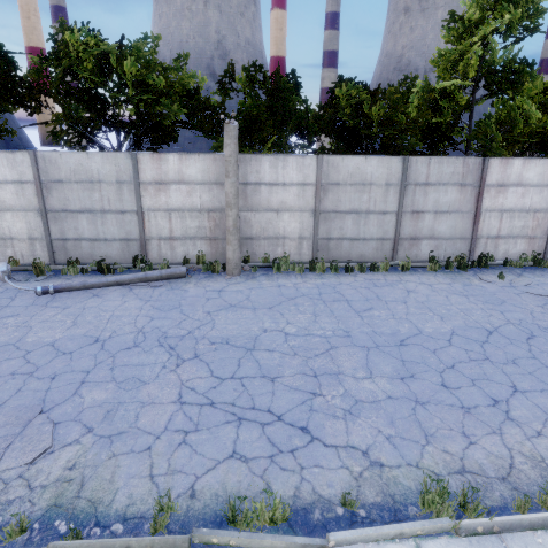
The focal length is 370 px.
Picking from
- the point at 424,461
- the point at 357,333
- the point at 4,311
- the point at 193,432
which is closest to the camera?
the point at 424,461

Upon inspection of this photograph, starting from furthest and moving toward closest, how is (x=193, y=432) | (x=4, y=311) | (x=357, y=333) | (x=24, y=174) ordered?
(x=24, y=174) > (x=4, y=311) > (x=357, y=333) > (x=193, y=432)

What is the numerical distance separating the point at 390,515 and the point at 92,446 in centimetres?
415

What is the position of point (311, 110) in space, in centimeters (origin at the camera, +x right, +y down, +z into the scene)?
(170, -734, 1612)

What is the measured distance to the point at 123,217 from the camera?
12102mm

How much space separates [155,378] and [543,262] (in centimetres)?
1344

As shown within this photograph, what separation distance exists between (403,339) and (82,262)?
414 inches

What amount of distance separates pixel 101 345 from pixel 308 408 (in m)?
4.66

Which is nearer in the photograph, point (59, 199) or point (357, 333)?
point (357, 333)

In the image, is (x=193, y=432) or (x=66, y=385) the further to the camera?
(x=66, y=385)

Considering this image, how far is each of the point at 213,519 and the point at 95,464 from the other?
188 centimetres

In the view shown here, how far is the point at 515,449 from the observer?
5503 mm

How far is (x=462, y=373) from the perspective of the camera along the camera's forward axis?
23.6 ft

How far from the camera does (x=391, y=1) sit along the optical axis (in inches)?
3010

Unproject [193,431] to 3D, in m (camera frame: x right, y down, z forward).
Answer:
(-1.23, 2.39, 5.77)

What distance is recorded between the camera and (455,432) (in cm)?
580

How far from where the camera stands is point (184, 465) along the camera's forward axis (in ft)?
17.0

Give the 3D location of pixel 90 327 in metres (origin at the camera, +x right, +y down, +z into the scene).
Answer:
(-4.27, 1.23, 8.67)

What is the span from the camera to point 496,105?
13.0 meters

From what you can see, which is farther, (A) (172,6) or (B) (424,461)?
(A) (172,6)

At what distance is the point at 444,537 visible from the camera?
4.34 meters

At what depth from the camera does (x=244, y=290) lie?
1084cm

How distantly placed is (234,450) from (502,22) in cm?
1656
